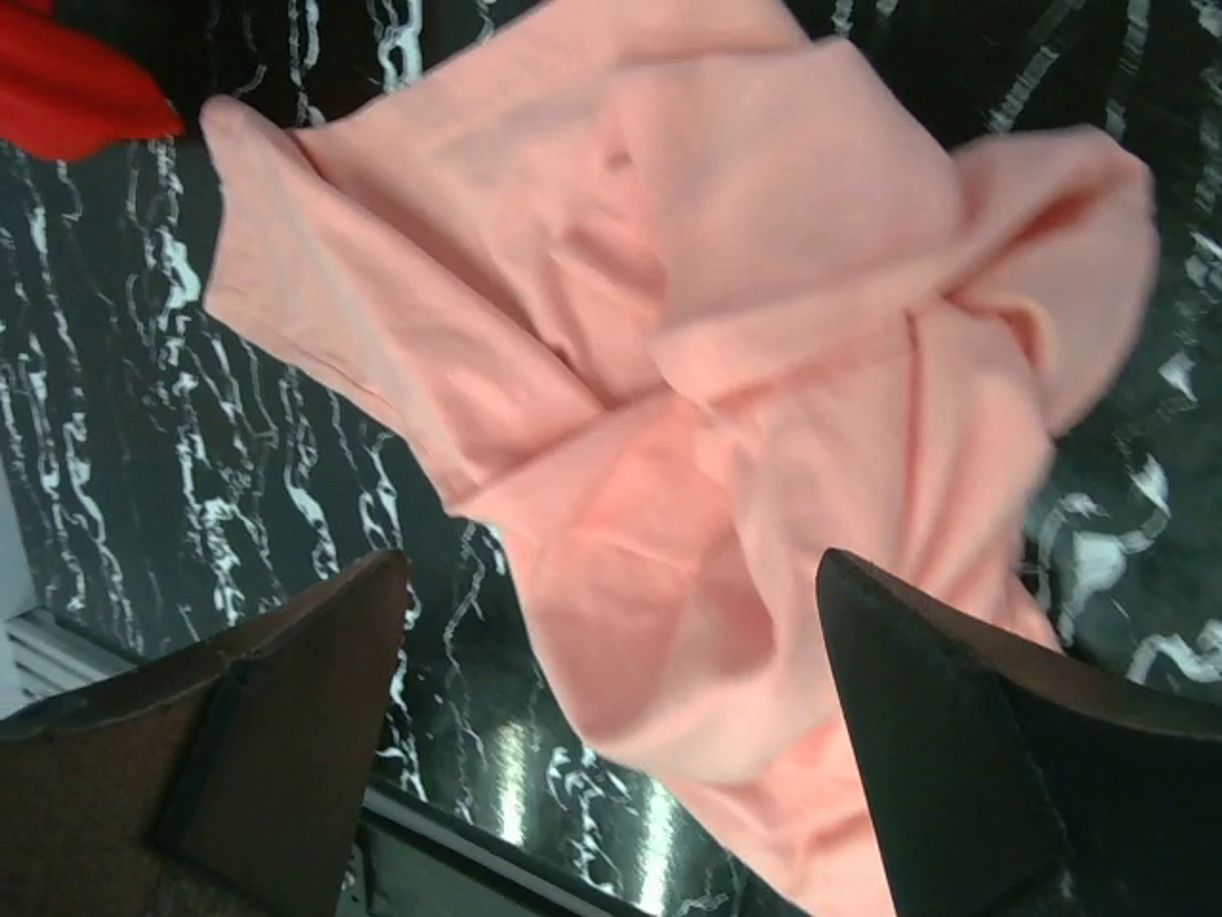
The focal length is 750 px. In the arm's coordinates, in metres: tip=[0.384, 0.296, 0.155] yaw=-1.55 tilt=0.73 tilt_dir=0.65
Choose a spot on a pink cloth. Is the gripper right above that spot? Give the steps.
Pink cloth: pixel (690, 319)
Where the gripper would land: (754, 448)
Gap right in the image ≈ -0.023 m
Gap up in the image ≈ 0.036 m
Image right, in the arm's axes = (cos(yaw), sin(yaw)) = (cos(-1.55), sin(-1.55)) = (0.021, -1.000)
Image up, in the arm's axes = (-sin(yaw), cos(yaw)) = (1.000, 0.021)
Move = gap right * image right + gap up * image up = -0.023 * (0.021, -1.000) + 0.036 * (1.000, 0.021) = (0.036, 0.024) m
Goal = tip + move = (0.384, 0.296) + (0.036, 0.024) = (0.420, 0.320) m
Distance to move = sqrt(0.036^2 + 0.024^2) = 0.043 m
Lined up (within 0.02 m)? 0.043 >= 0.02, so no
